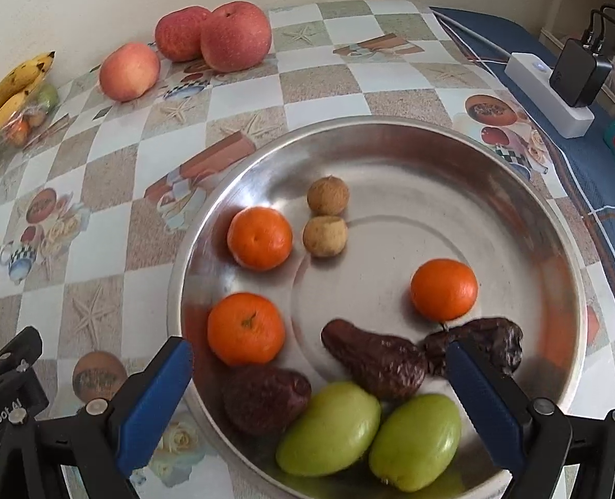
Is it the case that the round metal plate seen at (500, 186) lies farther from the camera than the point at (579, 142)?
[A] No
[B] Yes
A
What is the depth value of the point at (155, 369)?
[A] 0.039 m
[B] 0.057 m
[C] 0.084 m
C
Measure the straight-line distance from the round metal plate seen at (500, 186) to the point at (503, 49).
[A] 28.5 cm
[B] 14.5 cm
A
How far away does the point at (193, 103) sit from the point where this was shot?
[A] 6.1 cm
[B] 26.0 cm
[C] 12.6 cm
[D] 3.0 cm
B
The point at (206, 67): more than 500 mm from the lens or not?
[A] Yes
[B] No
B
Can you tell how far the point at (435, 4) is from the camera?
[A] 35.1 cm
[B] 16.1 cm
A
